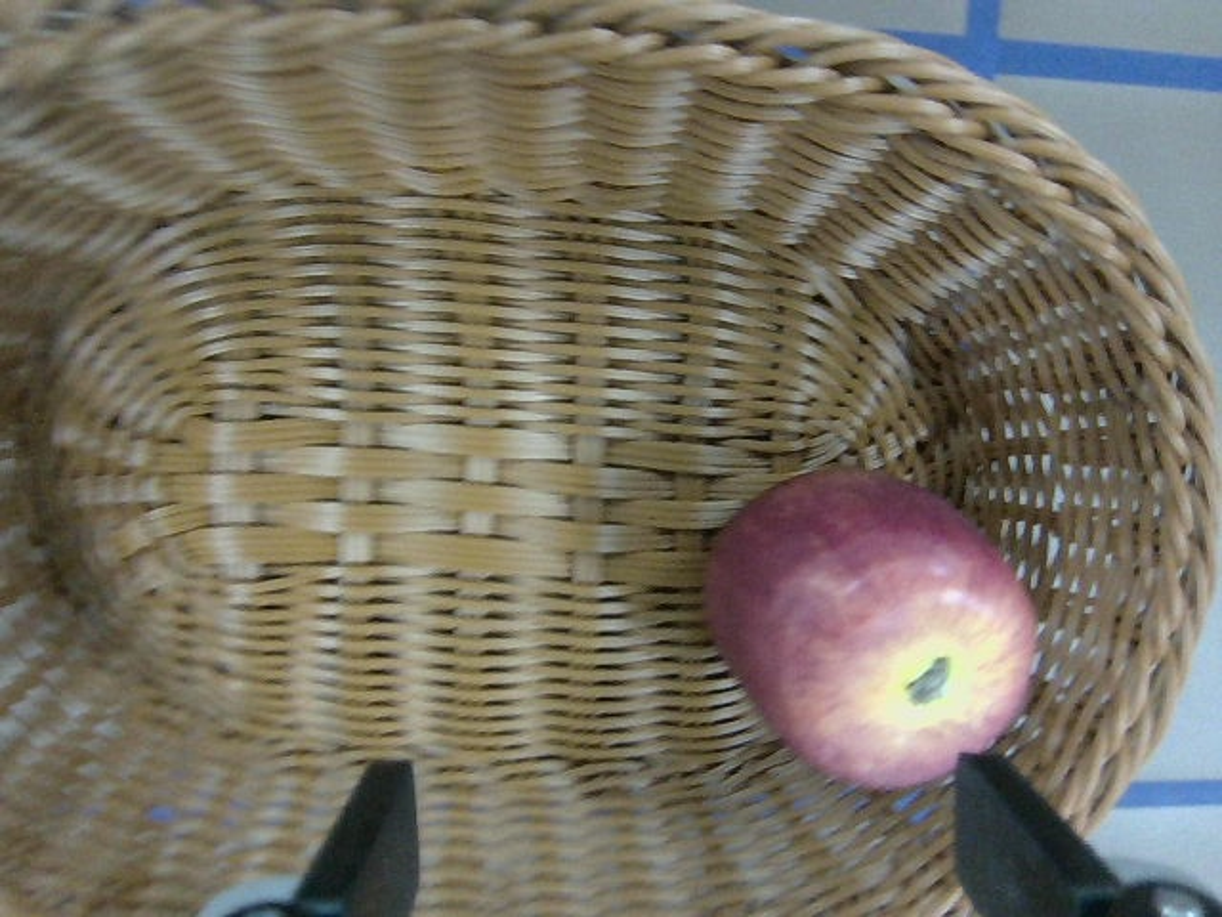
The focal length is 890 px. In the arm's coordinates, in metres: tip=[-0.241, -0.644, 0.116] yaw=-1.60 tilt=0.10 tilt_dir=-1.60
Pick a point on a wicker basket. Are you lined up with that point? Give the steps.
Wicker basket: at (417, 316)
Going straight down, the gripper lands at: (619, 613)
Error right in the picture ≈ -0.055 m
Error up in the picture ≈ 0.088 m
Picture right, in the arm's axes = (cos(yaw), sin(yaw)) = (cos(-1.60), sin(-1.60)) = (-0.029, -1.000)
Picture up, in the arm's axes = (-sin(yaw), cos(yaw)) = (1.000, -0.029)
Move = error right × picture right + error up × picture up = -0.055 × (-0.029, -1.000) + 0.088 × (1.000, -0.029) = (0.090, 0.052) m
Goal = tip + move = (-0.241, -0.644) + (0.090, 0.052) = (-0.151, -0.592) m
Distance to move = √(0.090² + 0.052²) = 0.104 m
Lined up (within 0.02 m)? 0.104 ≥ 0.02, so no
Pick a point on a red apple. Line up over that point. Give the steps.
Red apple: at (871, 621)
Going straight down, the gripper lands at: (619, 613)
Error right in the picture ≈ 0.052 m
Error up in the picture ≈ 0.014 m
Picture right, in the arm's axes = (cos(yaw), sin(yaw)) = (cos(-1.60), sin(-1.60)) = (-0.029, -1.000)
Picture up, in the arm's axes = (-sin(yaw), cos(yaw)) = (1.000, -0.029)
Move = error right × picture right + error up × picture up = 0.052 × (-0.029, -1.000) + 0.014 × (1.000, -0.029) = (0.012, -0.052) m
Goal = tip + move = (-0.241, -0.644) + (0.012, -0.052) = (-0.229, -0.696) m
Distance to move = √(0.012² + (-0.052)²) = 0.053 m
Lined up before moving (within 0.02 m)? 0.053 ≥ 0.02, so no
